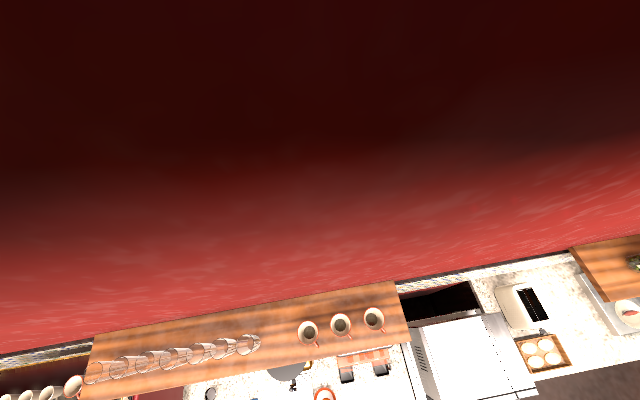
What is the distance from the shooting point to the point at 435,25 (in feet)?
0.479

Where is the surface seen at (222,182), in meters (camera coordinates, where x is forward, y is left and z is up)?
(0.247, 0.100, 0.018)

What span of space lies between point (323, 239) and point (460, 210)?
0.257 m

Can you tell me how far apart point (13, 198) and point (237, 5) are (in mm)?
271

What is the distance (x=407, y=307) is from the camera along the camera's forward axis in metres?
2.472

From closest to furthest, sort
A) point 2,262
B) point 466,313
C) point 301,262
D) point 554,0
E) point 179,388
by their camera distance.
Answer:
point 554,0
point 2,262
point 301,262
point 179,388
point 466,313

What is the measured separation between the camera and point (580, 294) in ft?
5.406

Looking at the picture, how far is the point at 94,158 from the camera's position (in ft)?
0.630

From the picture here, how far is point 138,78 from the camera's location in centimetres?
14.4

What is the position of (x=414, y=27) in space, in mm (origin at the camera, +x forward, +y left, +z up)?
(145, -57, 104)

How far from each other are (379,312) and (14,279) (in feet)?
3.202

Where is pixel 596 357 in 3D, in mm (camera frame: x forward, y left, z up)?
(1479, -1702, -970)

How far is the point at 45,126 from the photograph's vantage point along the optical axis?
0.529 ft

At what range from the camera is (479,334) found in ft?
4.381

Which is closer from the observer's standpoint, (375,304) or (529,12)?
(529,12)

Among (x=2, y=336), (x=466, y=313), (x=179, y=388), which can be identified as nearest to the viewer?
(x=2, y=336)

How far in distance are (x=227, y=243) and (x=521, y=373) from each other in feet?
5.532

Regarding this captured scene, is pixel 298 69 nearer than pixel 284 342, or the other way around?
pixel 298 69

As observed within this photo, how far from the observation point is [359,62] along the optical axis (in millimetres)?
159

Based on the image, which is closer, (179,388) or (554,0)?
(554,0)

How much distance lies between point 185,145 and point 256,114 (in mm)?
67

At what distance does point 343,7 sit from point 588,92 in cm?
25.1

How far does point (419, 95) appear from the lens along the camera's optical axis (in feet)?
0.627
